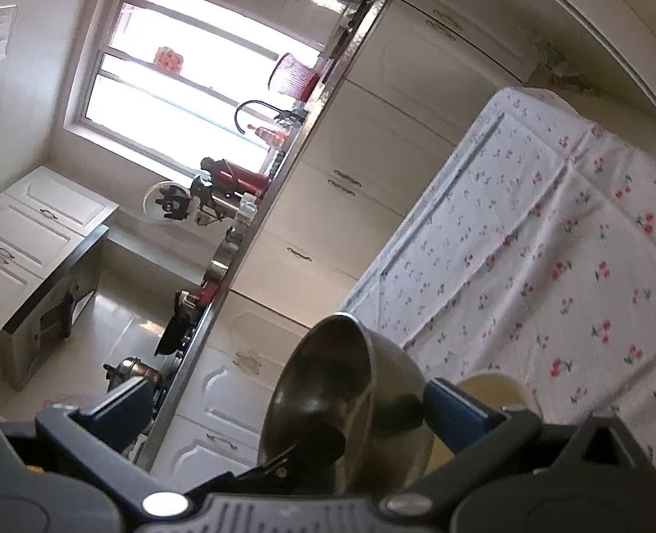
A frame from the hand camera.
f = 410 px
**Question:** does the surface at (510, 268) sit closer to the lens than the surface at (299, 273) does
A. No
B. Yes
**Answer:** B.

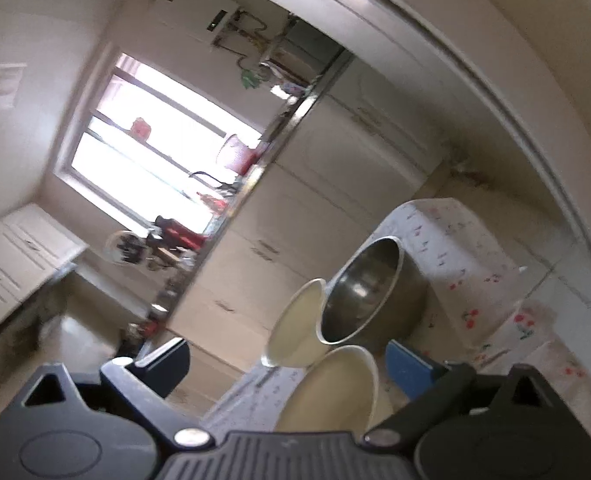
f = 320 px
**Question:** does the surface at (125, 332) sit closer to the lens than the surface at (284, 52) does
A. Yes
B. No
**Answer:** B.

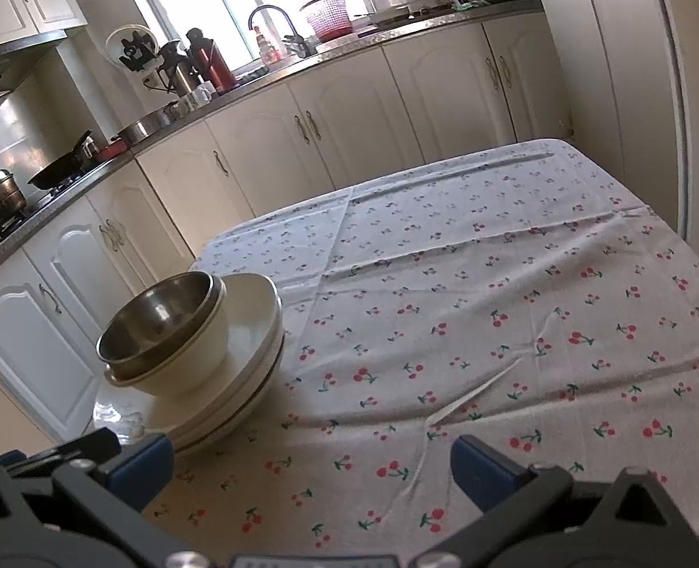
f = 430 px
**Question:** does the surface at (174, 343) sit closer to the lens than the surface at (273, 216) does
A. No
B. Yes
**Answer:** B.

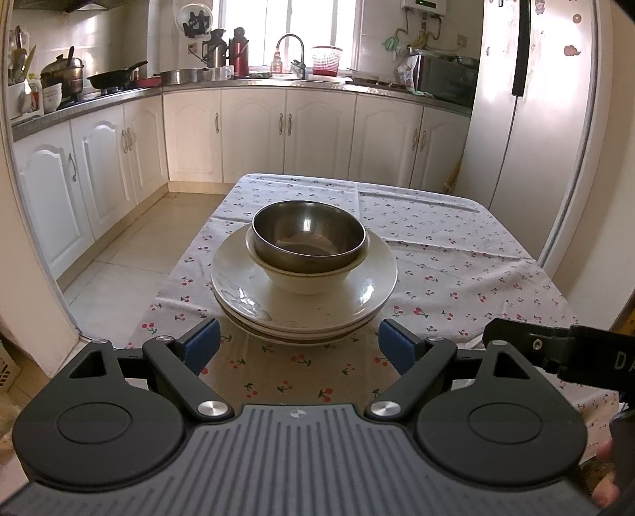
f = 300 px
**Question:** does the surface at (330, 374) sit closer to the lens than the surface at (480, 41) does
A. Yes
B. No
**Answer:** A.

